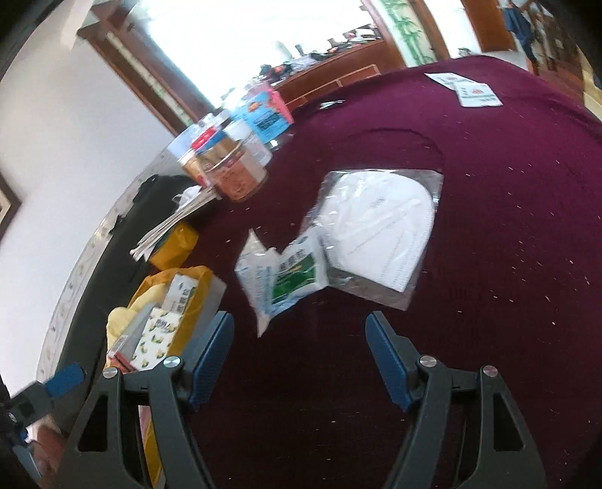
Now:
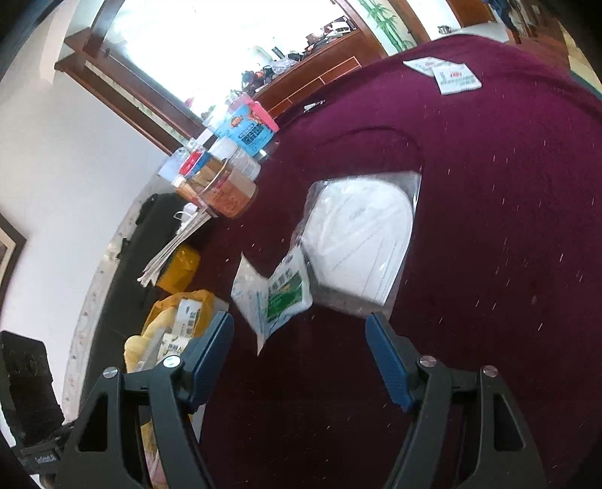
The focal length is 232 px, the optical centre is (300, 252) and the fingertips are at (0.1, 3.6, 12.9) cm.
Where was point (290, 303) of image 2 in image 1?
[301, 284]
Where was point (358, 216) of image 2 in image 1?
[377, 206]
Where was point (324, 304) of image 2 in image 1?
[339, 288]
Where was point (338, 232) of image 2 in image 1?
[355, 218]
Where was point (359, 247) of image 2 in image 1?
[378, 235]
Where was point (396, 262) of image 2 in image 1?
[415, 253]
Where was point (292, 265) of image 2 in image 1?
[305, 246]
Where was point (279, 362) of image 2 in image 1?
[282, 350]
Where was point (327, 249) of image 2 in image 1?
[343, 234]
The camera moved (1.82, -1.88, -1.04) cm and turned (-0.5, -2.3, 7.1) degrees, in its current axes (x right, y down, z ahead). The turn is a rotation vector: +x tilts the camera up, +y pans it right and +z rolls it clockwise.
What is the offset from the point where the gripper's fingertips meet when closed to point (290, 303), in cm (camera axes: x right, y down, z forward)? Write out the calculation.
Match in image 1: (301, 284)
Lens distortion: small
Without the rotation = (301, 284) rotated by (0.5, 2.3, -7.1) degrees = (314, 281)
Disparity in x = 314 − 290 = 24 px
Pixels from centre = 314 − 300 = 14 px
Depth = (focal length × move right − pixels from centre × move ahead) / disparity = (232 × 1.82 − 14 × (-1.04)) / 24 = (422.24 − (-14.56)) / 24 = 436.8 / 24 = 18.2 cm
Right of the camera = (x − centre x) × depth / focal length = (290 − 300) × 18.2 / 232 = -0.8 cm
Down from the camera = (y − centre y) × depth / focal length = (303 − 252) × 18.2 / 232 = 4.0 cm
Offset = (right, down, depth) − fingertips = (-0.8, 4.0, 18.2) − (0.1, 3.6, 12.9) = (-0.9, 0.4, 5.3) cm
Would the fingertips close on that exact spot? no
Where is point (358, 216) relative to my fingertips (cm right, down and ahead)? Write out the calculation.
Match in image 1: (377, 206)
Lens distortion: too large to triangulate
Depth ≈ 20.0 cm
Right of the camera ≈ 5.2 cm
Down from the camera ≈ -3.2 cm
Offset = (right, down, depth) − fingertips = (5.2, -3.2, 20.0) − (0.1, 3.6, 12.9) = (5.1, -6.8, 7.1) cm
Would the fingertips close on that exact spot? no
